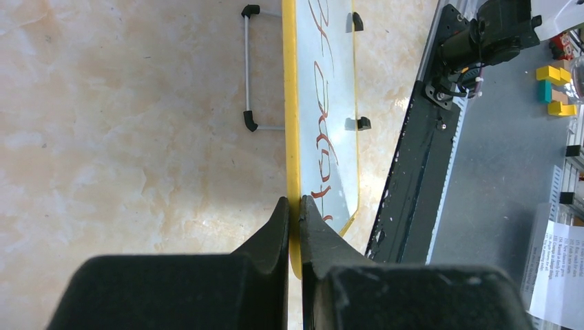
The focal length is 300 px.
Please determine how far apart the surface at 405,251 and the surface at 410,103 are. Measure in meters. Digits only.

0.243

Please determine how far apart the surface at 69,144 and the surface at 83,257 are. Measure in meters. Digits only.

0.108

Please determine how far apart the surface at 424,231 and the surface at 390,106 are. Measure in meters. Digits only.

0.211

Compute the depth of the surface at 424,231 in camera coordinates. Measure in meters. Digits only.

0.485

depth check: the surface at 149,163 beyond the surface at 390,106? (Y/N)

N

the surface at 405,251 further than 0.19 metres from cam
(Y/N)

Y

